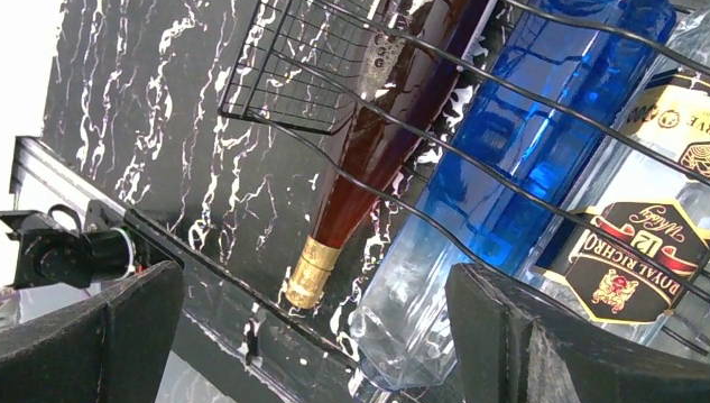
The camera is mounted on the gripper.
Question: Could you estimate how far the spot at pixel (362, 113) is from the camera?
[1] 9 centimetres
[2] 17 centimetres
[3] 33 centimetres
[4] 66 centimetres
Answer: [3] 33 centimetres

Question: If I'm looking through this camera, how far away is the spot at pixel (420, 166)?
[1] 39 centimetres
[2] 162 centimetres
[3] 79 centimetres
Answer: [1] 39 centimetres

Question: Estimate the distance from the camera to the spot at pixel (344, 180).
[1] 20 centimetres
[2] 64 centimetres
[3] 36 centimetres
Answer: [3] 36 centimetres

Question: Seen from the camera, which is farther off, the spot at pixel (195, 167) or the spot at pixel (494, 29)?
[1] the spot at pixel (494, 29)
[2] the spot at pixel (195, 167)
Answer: [2] the spot at pixel (195, 167)

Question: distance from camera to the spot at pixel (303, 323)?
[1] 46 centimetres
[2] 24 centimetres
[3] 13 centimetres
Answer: [1] 46 centimetres

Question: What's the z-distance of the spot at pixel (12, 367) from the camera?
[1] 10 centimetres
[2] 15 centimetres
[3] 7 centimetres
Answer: [3] 7 centimetres

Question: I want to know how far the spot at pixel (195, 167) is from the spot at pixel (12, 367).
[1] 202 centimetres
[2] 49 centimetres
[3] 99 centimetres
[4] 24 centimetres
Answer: [2] 49 centimetres

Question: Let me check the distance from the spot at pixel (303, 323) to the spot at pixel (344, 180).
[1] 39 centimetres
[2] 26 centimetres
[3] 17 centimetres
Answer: [3] 17 centimetres

